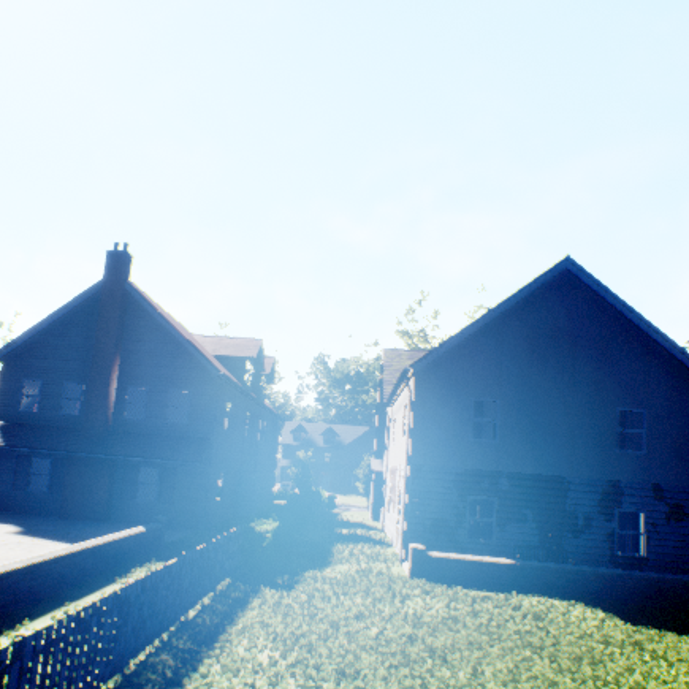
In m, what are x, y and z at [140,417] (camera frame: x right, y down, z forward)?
(-11.71, 4.26, 27.98)

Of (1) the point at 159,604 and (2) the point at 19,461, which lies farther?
(2) the point at 19,461

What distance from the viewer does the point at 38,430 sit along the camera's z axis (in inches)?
849

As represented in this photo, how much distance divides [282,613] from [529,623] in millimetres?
5679

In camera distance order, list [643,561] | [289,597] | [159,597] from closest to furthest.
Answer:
[159,597] < [289,597] < [643,561]

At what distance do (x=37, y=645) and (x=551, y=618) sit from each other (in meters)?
11.3

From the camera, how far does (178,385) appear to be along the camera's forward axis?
22.3 meters

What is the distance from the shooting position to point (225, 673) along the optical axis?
681 centimetres

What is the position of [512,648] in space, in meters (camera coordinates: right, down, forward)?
(3.20, 5.82, 9.25)

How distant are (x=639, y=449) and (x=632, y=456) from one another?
461 cm

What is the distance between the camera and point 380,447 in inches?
1277

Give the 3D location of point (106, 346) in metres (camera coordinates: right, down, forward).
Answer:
(-10.67, 0.16, 22.21)

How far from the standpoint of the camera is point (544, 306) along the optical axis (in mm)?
19391

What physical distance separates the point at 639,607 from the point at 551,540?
349cm

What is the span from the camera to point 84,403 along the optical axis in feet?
72.8

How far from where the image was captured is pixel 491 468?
58.9ft

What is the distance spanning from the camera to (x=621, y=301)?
18.8m

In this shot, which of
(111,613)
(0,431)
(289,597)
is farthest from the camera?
(0,431)

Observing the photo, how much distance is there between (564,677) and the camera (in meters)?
8.03

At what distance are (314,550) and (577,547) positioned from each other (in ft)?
30.3

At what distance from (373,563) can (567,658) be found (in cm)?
836

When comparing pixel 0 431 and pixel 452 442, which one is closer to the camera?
pixel 452 442

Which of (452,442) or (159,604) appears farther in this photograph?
(452,442)
